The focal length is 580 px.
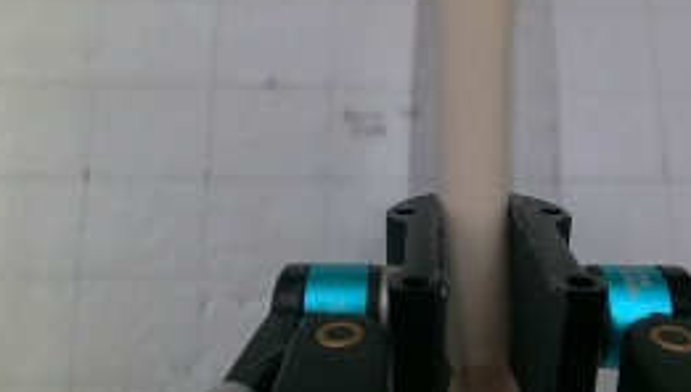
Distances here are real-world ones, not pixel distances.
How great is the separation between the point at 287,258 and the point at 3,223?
0.180ft

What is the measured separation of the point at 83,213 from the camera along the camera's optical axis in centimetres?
11.9

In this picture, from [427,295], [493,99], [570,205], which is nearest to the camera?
[427,295]

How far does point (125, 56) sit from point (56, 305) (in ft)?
0.17

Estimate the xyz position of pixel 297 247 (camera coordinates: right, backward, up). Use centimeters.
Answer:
(-0.9, -11.5, -1.0)

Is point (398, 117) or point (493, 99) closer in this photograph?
point (493, 99)

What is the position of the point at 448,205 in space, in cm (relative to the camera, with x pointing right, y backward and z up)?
(1.7, -9.3, -0.2)

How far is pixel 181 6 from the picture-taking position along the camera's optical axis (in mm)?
128

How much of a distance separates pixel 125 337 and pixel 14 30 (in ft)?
0.22

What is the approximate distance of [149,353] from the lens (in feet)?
0.37

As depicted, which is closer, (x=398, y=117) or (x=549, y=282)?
(x=549, y=282)

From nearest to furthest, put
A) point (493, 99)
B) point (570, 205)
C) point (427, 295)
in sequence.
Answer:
1. point (427, 295)
2. point (493, 99)
3. point (570, 205)

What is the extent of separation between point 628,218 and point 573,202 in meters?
0.01

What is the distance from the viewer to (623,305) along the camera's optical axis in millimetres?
71

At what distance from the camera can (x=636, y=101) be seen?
118mm

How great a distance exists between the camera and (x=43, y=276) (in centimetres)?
11.7

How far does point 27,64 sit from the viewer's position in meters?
0.13

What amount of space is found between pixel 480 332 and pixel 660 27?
0.08 meters

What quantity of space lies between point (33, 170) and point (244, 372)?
0.08 meters

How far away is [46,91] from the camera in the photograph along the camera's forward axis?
0.12 meters

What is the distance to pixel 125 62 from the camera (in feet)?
0.41

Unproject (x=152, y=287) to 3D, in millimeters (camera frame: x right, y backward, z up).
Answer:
(-37, -115, -18)

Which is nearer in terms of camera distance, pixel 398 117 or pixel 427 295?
pixel 427 295
